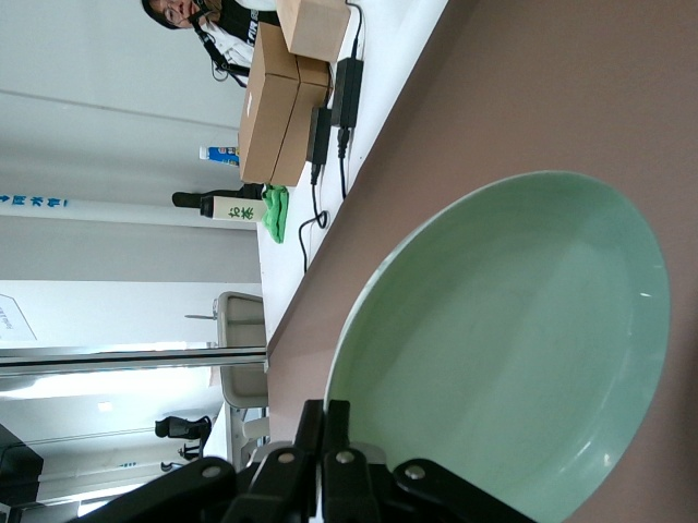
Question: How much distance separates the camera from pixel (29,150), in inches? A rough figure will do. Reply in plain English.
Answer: The distance from the camera to pixel (29,150) is 79in.

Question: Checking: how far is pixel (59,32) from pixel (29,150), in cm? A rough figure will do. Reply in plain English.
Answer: As the crow flies, pixel (59,32) to pixel (29,150) is 62cm.

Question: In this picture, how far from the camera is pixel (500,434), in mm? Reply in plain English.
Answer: From the viewpoint of this photo, pixel (500,434) is 192mm away.

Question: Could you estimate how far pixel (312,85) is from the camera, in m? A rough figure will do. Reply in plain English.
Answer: The distance from the camera to pixel (312,85) is 0.85m.

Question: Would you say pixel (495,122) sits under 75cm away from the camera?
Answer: yes

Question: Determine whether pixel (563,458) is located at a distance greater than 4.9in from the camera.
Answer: yes

